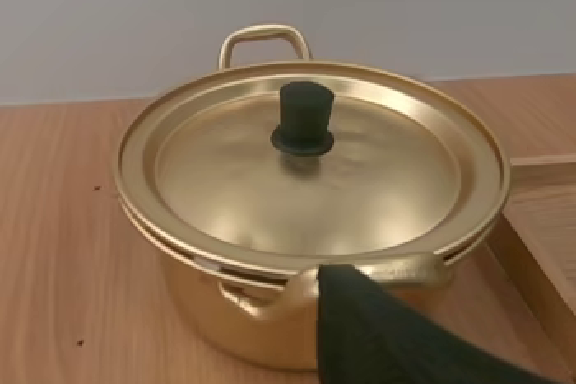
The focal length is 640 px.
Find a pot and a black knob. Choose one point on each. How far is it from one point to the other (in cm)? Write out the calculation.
Pot: pixel (239, 183), depth ≈ 26.5 cm
Black knob: pixel (301, 114), depth ≈ 26.9 cm
Gap in the image plane ≈ 3.9 cm
Depth gap = 26.9 − 26.5 = 0.4 cm
Straight-line distance = √(gap in the image plane² + depth gap²) = √(3.9² + 0.4²) = 3.9 cm
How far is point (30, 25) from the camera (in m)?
0.457
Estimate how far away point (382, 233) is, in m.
0.241
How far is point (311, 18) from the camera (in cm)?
46.9
